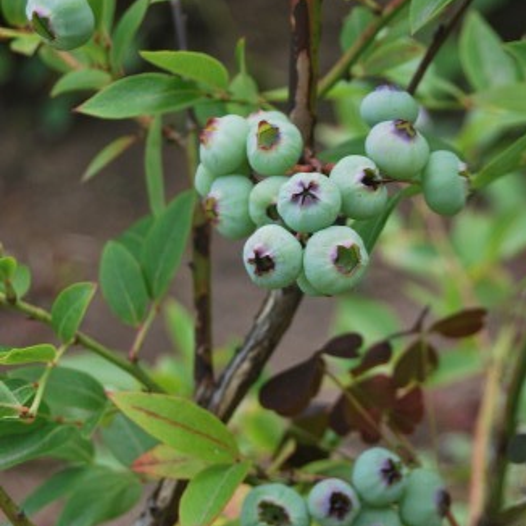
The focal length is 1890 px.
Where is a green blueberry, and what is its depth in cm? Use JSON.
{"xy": [275, 517], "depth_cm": 37.3}
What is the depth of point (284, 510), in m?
0.37
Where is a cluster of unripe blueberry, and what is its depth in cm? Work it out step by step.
Location: (315, 199)
Edge pixels: (208, 212), (463, 163)
Size in the image = √((463 - 208)² + (212 - 163)²) = 260 px
Real size ≈ 4.5 cm
Distance = focal length × real size / size in the image = 1890 × 4.5 / 260 = 32.7 cm
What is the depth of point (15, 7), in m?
0.40
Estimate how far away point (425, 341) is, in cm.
43.2
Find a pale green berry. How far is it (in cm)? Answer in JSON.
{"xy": [60, 13], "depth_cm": 32.2}
